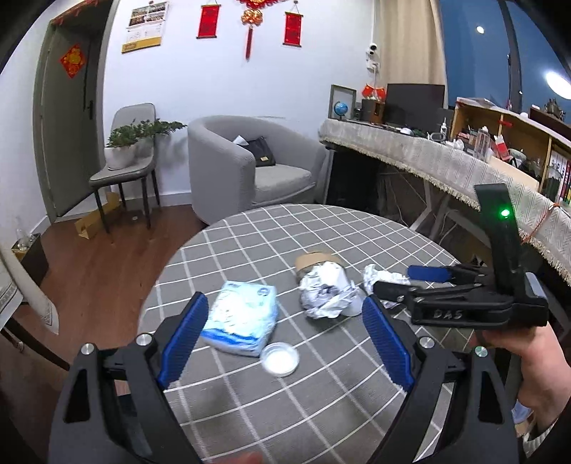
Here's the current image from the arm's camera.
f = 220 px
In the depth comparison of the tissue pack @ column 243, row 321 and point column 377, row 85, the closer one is the tissue pack @ column 243, row 321.
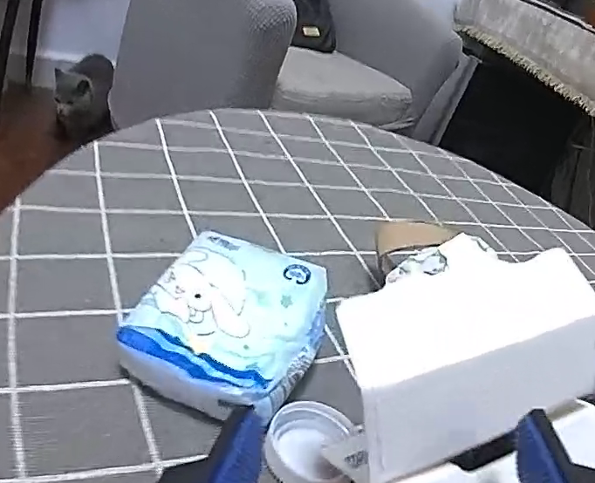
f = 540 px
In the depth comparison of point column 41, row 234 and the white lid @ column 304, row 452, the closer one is the white lid @ column 304, row 452.
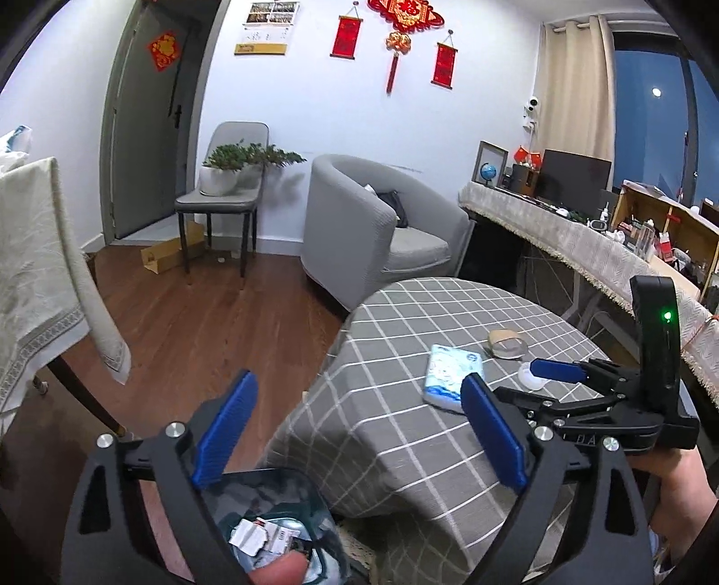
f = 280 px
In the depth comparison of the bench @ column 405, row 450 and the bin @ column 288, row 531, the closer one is the bench.
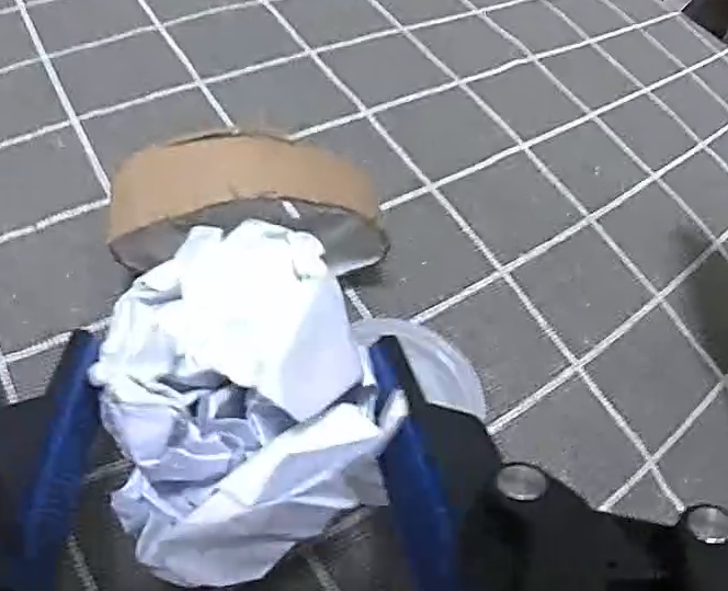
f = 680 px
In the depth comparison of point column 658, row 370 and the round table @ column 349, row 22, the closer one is point column 658, row 370.
